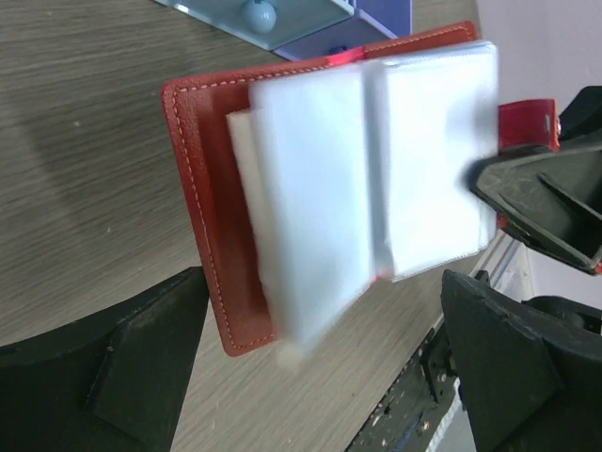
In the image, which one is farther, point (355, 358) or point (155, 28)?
point (355, 358)

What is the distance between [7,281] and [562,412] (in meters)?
0.207

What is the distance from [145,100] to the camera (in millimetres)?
226

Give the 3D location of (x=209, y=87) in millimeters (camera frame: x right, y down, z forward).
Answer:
(-26, -40, 120)

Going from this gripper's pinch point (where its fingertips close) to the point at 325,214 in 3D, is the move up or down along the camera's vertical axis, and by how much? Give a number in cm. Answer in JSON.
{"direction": "up", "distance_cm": 2.3}

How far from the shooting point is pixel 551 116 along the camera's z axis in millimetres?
169

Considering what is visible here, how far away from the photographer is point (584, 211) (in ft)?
0.622

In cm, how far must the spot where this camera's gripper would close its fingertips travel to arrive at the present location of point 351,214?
2.7

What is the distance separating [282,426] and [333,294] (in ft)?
0.597

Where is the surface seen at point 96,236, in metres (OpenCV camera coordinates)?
(-0.100, 0.005, 0.208)

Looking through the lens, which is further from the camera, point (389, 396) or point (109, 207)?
point (389, 396)

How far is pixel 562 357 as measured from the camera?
0.067 metres

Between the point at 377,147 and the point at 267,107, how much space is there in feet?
0.177

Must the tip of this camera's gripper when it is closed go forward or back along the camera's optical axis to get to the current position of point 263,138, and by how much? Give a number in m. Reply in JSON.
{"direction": "back", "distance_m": 0.028}

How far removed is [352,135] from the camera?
5.82 inches

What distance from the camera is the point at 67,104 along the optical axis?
199mm

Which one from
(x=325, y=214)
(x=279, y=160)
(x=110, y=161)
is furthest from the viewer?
(x=110, y=161)

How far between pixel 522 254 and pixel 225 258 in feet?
2.283

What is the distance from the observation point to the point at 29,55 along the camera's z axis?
18.9 cm

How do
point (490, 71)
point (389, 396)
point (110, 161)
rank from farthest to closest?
1. point (389, 396)
2. point (110, 161)
3. point (490, 71)

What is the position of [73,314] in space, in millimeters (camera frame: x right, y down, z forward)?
(-108, 42, 201)

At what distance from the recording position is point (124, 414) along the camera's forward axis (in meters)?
0.089

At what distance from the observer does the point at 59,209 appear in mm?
197

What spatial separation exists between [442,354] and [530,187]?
1.054ft

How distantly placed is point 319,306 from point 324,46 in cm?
20.1

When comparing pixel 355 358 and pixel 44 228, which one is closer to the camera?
pixel 44 228

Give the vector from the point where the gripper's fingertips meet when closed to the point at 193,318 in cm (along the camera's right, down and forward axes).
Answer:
(-4.2, 1.1, -1.8)
